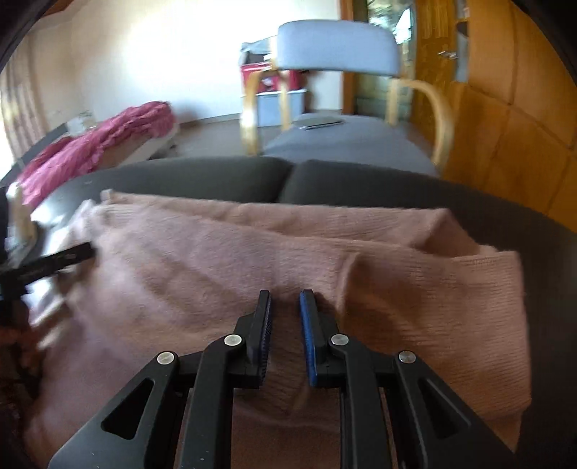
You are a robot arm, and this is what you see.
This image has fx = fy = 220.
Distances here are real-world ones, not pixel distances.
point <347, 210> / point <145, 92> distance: 3.03 metres.
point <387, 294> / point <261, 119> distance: 2.12 metres.
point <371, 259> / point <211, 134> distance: 2.24 metres.
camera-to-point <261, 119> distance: 1.87 metres.
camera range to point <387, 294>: 0.12 metres.
